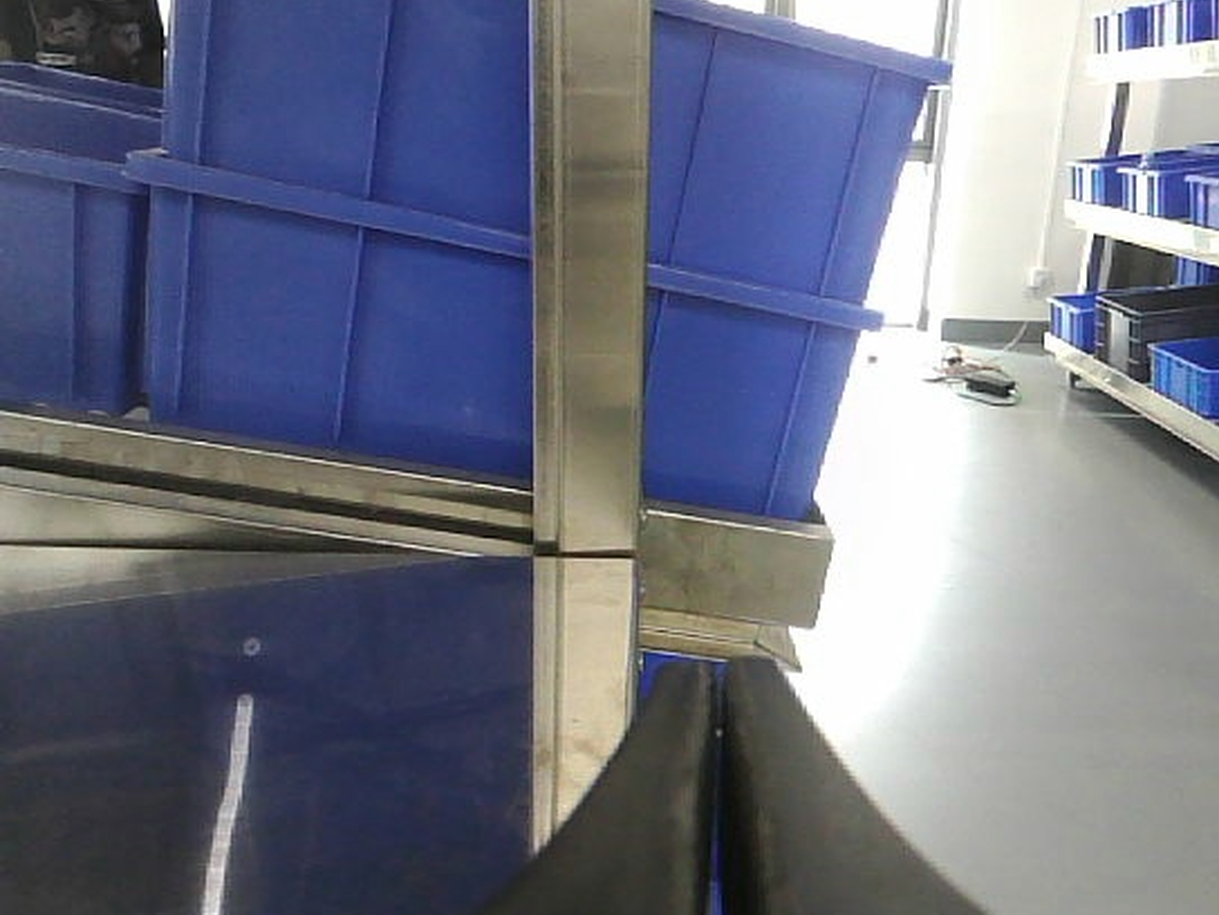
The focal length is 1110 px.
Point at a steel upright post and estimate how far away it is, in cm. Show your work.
Location: (585, 254)
Opposite edges: (534, 407), (641, 407)
Size in the image = 641 - 534 = 107 px
Physical size ≈ 6.3 cm
Depth = focal length · physical size / size in the image = 1110 · 6.3 / 107 = 65.4 cm
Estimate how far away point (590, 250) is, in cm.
62.2
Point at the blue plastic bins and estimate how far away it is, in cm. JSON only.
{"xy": [359, 254], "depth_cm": 70.1}
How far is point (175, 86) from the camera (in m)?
0.656
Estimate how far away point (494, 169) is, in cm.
69.2
